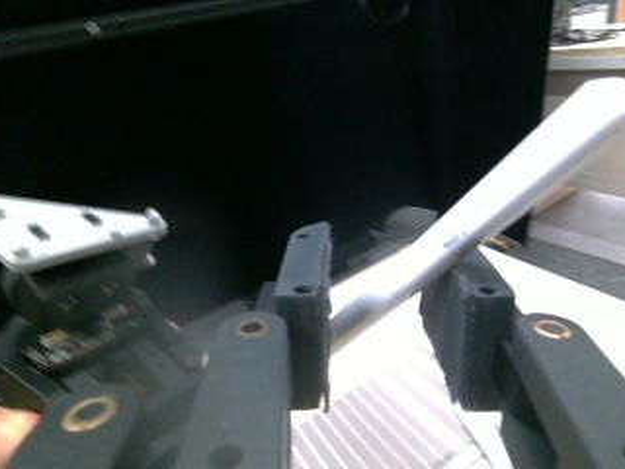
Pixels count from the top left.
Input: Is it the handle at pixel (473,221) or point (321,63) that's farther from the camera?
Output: Point (321,63) is deeper.
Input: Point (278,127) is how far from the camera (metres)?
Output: 1.36 meters.
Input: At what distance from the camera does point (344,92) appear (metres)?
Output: That's 1.45 meters.
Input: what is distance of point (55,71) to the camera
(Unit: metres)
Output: Roughly 0.99 meters from the viewpoint.
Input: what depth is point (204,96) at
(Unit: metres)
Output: 1.20 meters or so.
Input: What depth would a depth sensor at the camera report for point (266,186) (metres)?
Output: The camera is 1.41 meters from point (266,186).
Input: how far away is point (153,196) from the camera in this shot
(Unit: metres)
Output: Somewhere near 1.22 meters.
